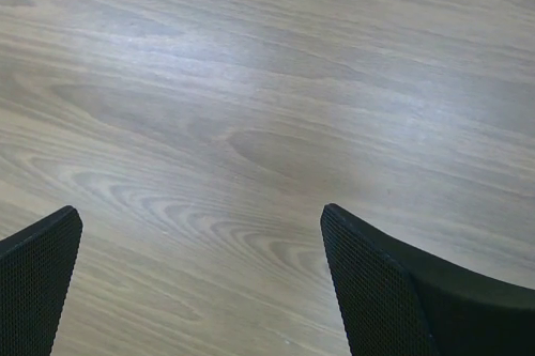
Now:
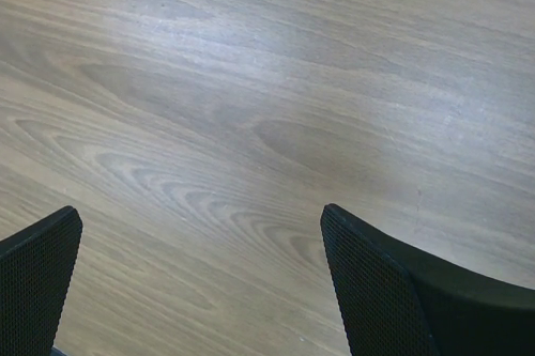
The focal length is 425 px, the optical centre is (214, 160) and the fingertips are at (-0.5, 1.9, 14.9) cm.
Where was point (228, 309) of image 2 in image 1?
[214, 318]
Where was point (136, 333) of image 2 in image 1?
[123, 350]
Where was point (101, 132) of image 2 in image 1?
[76, 151]
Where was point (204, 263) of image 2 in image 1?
[188, 274]
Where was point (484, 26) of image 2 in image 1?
[436, 33]
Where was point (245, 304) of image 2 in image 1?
[230, 312]
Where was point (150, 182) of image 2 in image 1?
[128, 198]
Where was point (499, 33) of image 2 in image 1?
[450, 39]
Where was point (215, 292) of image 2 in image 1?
[200, 302]
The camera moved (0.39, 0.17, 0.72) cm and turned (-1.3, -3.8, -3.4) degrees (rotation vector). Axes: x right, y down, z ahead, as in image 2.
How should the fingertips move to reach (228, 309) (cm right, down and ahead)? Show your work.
Match in image 1: (214, 318)
Lens distortion: small
With the camera's turn undone = (214, 318) rotated by (1.3, 3.8, 3.4) degrees = (233, 308)
Disparity in x = 233 − 228 = 5 px, too small to triangulate
Estimated depth ≈ 32.8 cm
Right of the camera = (x − centre x) × depth ÷ focal length = (228 − 214) × 32.8 ÷ 425 = 1.1 cm
Down from the camera = (y − centre y) × depth ÷ focal length = (309 − 160) × 32.8 ÷ 425 = 11.5 cm
Offset = (right, down, depth) − fingertips = (1.1, 11.5, 32.8) − (-0.5, 1.9, 14.9) = (1.6, 9.6, 17.9) cm
Is that point where the fingertips would close? no
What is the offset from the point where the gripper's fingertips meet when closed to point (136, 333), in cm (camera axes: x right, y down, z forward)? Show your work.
Match in image 1: (123, 350)
Lens distortion: small
With the camera's turn undone = (123, 350) rotated by (1.3, 3.8, 3.4) degrees = (142, 331)
Disparity in x = 142 − 136 = 6 px, too small to triangulate
Estimated depth ≈ 35.7 cm
Right of the camera = (x − centre x) × depth ÷ focal length = (136 − 214) × 35.7 ÷ 425 = -6.6 cm
Down from the camera = (y − centre y) × depth ÷ focal length = (333 − 160) × 35.7 ÷ 425 = 14.5 cm
Offset = (right, down, depth) − fingertips = (-6.6, 14.5, 35.7) − (-0.5, 1.9, 14.9) = (-6.1, 12.6, 20.8) cm
Is that point where the fingertips would close? no
